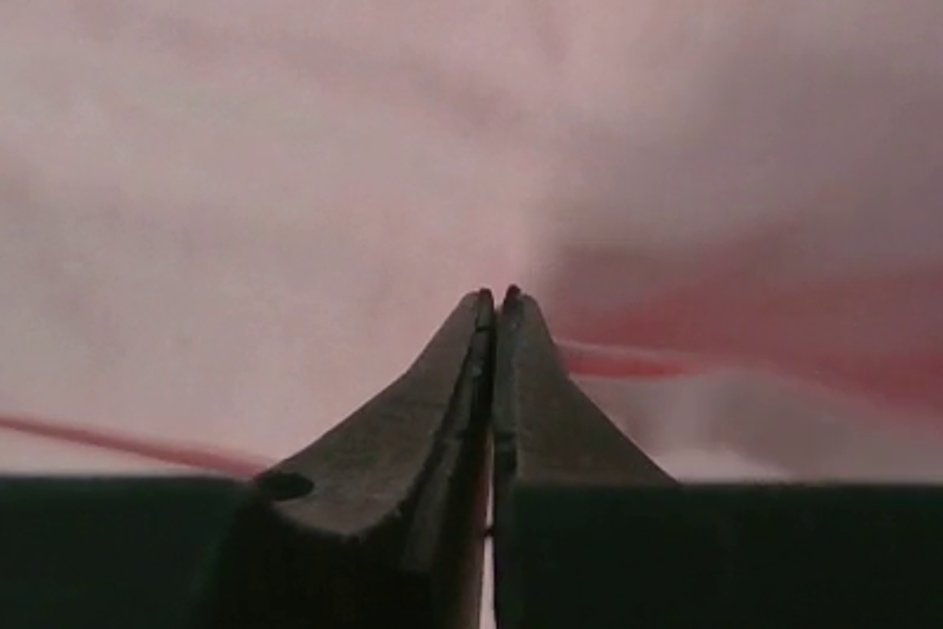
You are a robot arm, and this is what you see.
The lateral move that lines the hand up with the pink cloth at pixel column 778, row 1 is four centimetres right.
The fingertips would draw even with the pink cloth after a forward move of four centimetres.
